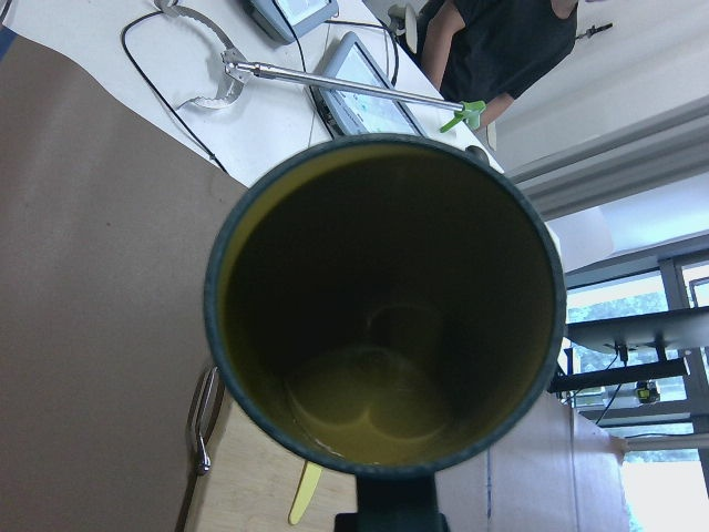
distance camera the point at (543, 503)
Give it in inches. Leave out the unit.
37.8
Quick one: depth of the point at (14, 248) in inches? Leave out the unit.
14.4
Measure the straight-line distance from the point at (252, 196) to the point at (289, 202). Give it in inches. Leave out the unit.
0.7
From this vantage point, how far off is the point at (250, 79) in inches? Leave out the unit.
30.0
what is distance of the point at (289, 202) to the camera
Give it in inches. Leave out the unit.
4.8
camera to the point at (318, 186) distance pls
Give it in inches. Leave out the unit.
4.8
